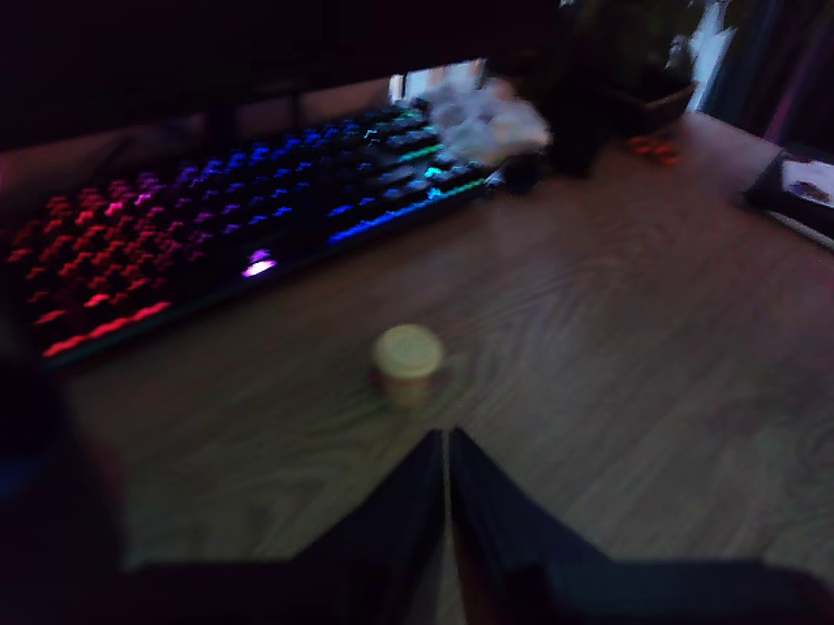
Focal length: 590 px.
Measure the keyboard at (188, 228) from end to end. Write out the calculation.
Real span: about 33.5 cm
Endpoints: (13, 299), (433, 130)
Apparent span = sqrt((433 - 13)^2 + (299 - 130)^2) = 453 px
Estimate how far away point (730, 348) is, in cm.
40.9
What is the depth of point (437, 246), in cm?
46.0
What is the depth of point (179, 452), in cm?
30.9
